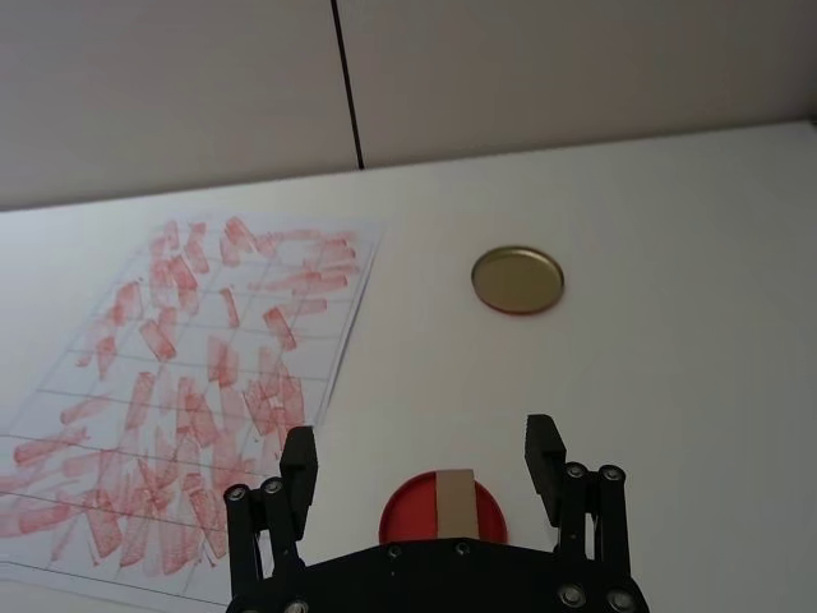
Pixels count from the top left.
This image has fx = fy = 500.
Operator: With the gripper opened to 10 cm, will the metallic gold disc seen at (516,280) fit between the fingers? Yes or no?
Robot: Yes.
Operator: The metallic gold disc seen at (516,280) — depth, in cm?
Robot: Around 35.3 cm.
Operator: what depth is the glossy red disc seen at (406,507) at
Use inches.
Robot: Around 10.0 in.
